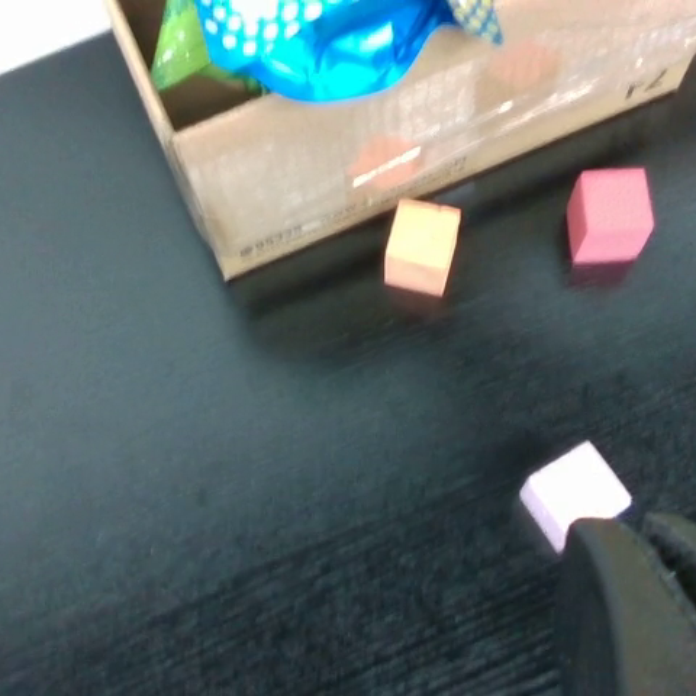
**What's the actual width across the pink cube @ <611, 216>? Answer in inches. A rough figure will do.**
About 2in

